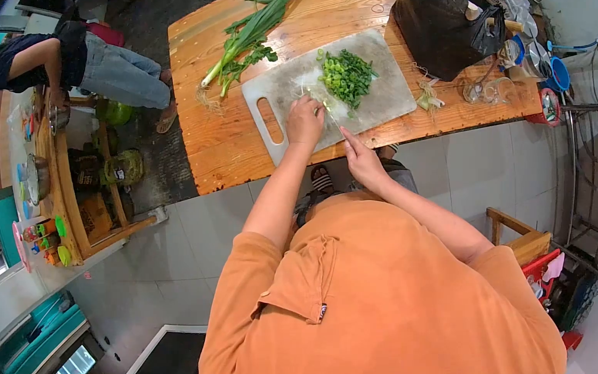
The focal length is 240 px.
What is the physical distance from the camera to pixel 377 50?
1.693 feet

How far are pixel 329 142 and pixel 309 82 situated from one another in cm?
16.4

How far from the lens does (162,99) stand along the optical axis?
117.5 cm

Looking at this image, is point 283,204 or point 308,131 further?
point 308,131

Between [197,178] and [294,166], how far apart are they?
357 mm

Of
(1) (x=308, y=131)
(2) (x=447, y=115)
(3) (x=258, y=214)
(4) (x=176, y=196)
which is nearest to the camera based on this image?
(3) (x=258, y=214)

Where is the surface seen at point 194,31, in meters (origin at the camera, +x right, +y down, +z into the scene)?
(-0.340, -0.485, 0.577)

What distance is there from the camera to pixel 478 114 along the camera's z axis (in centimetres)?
50.9

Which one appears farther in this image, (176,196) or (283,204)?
(176,196)

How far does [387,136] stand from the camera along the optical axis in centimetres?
56.3

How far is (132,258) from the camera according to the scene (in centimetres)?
217.3

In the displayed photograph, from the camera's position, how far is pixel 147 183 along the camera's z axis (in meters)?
1.56

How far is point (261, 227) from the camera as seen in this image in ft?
1.29

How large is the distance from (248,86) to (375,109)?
336 mm

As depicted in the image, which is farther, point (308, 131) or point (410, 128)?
point (410, 128)

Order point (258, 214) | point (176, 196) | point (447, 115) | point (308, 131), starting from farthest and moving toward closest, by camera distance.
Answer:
point (176, 196) → point (447, 115) → point (308, 131) → point (258, 214)

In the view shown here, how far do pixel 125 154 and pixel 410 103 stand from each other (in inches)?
71.20

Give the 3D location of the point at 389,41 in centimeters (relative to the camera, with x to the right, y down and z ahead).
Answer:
(23.2, -39.1, 51.1)

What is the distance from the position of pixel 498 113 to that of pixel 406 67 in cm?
32.8

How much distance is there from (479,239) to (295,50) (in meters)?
0.60

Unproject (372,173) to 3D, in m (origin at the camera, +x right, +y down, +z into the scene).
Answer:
(0.145, -0.027, 0.451)

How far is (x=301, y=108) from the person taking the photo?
1.569 ft

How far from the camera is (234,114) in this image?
606mm
